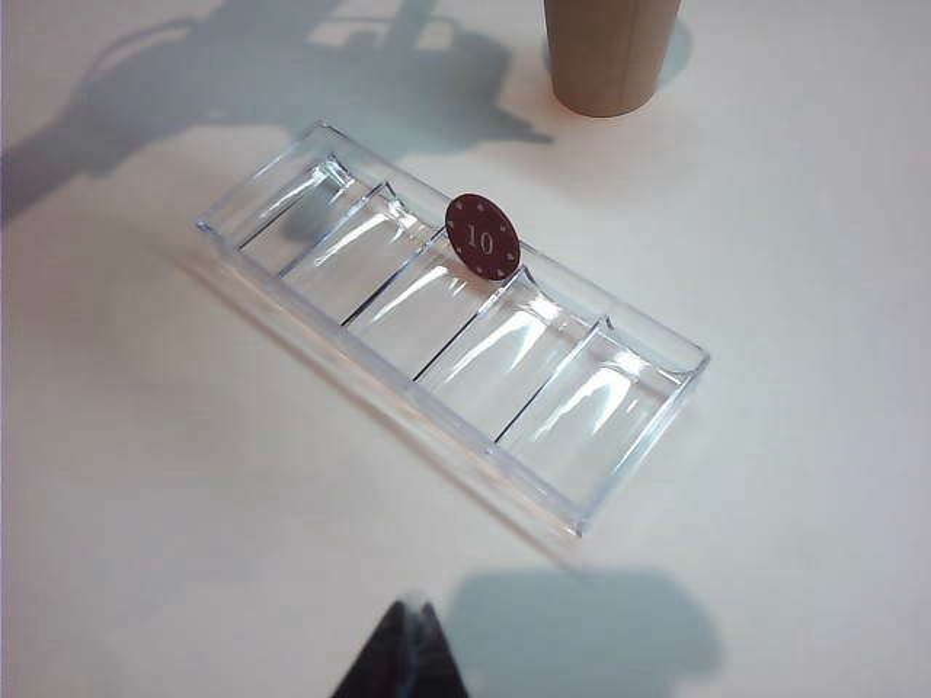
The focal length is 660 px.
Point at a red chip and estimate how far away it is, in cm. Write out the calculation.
Location: (480, 231)
Endpoints: (454, 198), (511, 274)
Apparent size = √((511 - 454)² + (274 - 198)²) = 95 px
Physical size ≈ 3.8 cm
Distance from the camera = focal length · physical size / apparent size = 660 · 3.8 / 95 = 26.4 cm
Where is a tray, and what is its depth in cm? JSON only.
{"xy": [547, 378], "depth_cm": 25.8}
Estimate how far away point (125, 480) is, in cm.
25.6
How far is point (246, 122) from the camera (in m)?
0.351
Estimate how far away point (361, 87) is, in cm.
35.5
